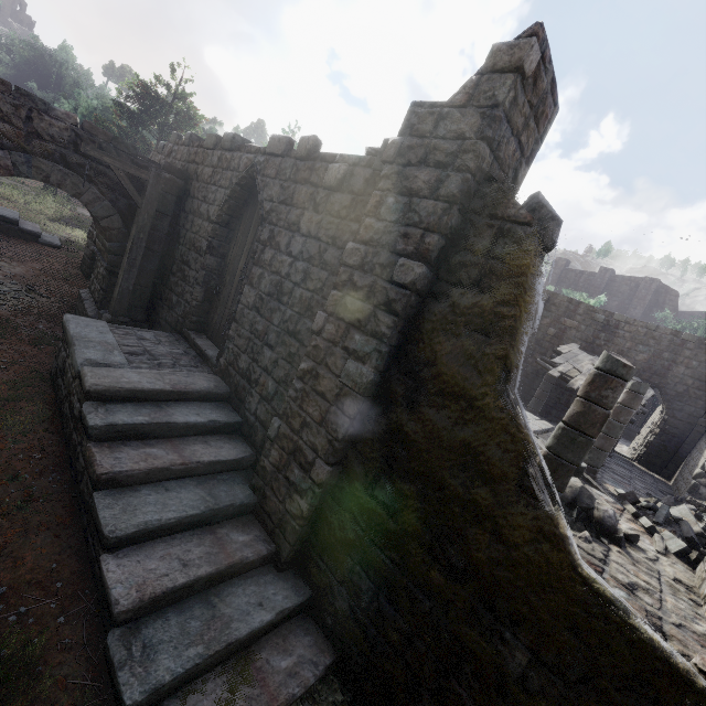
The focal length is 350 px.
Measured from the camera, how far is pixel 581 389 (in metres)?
5.74

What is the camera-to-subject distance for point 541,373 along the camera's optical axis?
21234 mm

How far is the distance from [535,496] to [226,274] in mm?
7641

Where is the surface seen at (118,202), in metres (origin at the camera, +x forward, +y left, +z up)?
(8.72, 5.79, 3.72)

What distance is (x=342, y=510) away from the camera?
4785 millimetres

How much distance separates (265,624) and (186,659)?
0.96m

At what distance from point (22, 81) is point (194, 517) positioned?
2398 inches

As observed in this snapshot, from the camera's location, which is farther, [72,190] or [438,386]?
[72,190]

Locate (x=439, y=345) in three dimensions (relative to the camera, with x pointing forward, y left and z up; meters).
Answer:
(4.18, -1.03, 0.08)

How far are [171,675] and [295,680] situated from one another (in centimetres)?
145

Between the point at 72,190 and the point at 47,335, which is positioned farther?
the point at 47,335

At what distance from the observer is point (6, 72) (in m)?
39.3

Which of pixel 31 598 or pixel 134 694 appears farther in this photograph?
pixel 31 598

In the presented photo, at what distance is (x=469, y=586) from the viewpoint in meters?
3.62

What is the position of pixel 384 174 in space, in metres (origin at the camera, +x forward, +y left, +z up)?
(4.70, -0.42, 2.37)

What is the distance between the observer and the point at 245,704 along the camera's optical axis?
3.73 meters

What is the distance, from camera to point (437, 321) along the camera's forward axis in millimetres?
4242

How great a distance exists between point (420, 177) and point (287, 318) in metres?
3.11

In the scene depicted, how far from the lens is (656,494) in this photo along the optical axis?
13.2 metres

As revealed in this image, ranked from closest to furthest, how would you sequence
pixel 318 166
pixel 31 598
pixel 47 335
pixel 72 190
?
1. pixel 31 598
2. pixel 318 166
3. pixel 72 190
4. pixel 47 335

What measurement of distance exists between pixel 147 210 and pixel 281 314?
482 cm

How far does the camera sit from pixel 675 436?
17.1 metres

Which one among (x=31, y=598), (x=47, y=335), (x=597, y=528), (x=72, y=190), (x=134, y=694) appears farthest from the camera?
(x=47, y=335)
